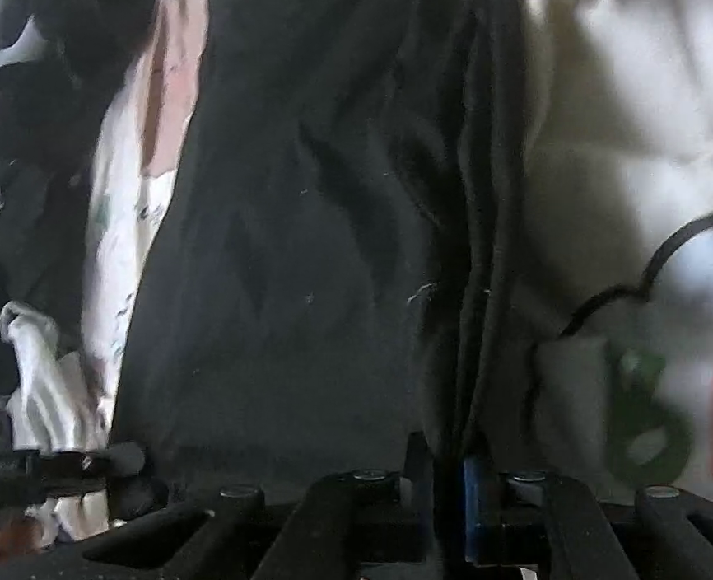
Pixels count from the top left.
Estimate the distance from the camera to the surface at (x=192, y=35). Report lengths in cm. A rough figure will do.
47 centimetres.
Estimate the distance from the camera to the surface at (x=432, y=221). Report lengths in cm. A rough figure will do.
18 centimetres.
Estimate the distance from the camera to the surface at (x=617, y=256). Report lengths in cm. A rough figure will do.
16 centimetres.
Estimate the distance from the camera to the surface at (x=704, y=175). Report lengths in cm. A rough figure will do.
14 centimetres.
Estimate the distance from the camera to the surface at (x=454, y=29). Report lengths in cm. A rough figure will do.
19 centimetres.
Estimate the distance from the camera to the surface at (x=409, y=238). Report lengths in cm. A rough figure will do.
19 centimetres.
